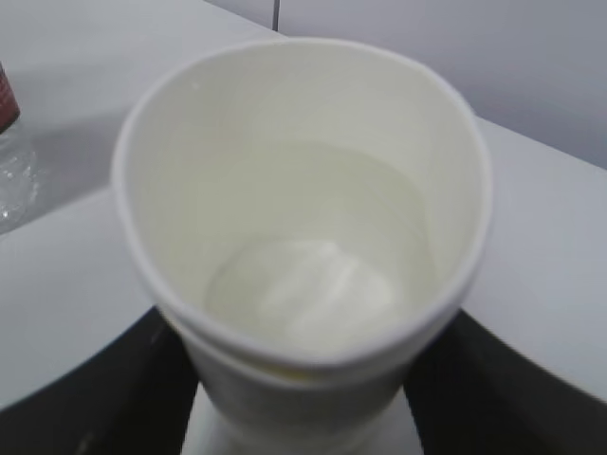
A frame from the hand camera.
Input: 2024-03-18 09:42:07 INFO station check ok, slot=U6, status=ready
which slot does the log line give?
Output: U6
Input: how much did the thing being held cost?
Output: can't tell from the photo
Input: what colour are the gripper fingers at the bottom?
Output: black
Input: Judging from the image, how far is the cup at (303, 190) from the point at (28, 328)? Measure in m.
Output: 0.104 m
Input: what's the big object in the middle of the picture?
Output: a cup
